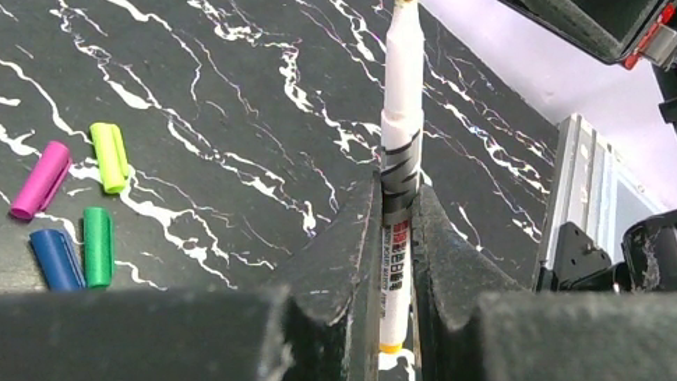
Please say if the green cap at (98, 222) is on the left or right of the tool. Pretty sure it's left.
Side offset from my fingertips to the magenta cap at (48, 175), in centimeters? My estimate is 18.0cm to the left.
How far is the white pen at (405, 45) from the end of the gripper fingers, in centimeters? The white pen at (405, 45) is 4.9cm away.
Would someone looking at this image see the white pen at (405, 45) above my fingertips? Yes.
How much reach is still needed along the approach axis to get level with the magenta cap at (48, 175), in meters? Approx. 0.077m.
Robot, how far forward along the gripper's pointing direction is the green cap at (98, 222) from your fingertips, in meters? Around 0.061m forward.
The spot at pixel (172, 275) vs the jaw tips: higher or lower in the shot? In the shot, the spot at pixel (172, 275) appears lower than the jaw tips.
